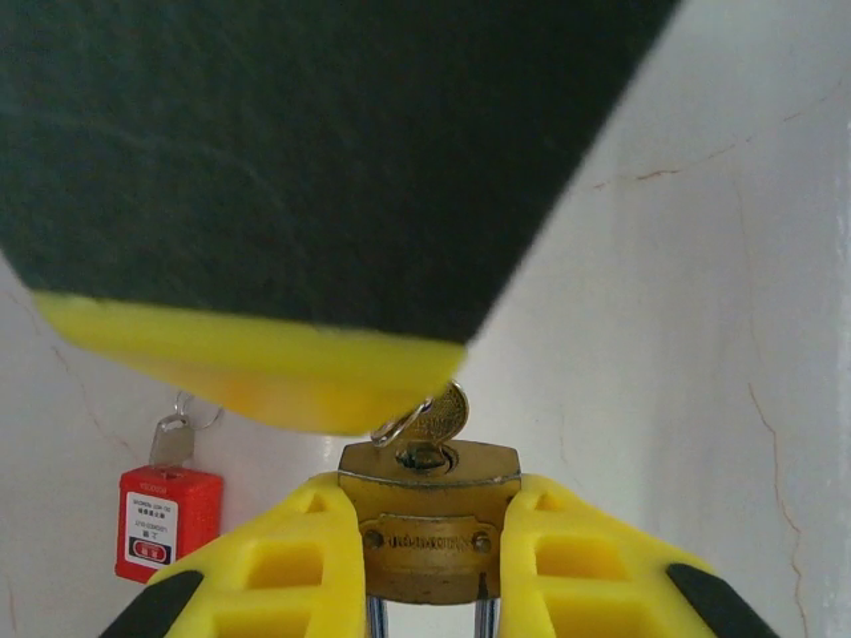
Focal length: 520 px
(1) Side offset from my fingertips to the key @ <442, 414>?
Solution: right by 0.1 cm
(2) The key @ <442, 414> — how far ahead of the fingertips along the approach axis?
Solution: 0.6 cm
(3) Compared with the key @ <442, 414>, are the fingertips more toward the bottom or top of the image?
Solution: bottom
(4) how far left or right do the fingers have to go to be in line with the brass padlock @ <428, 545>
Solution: left by 0.1 cm
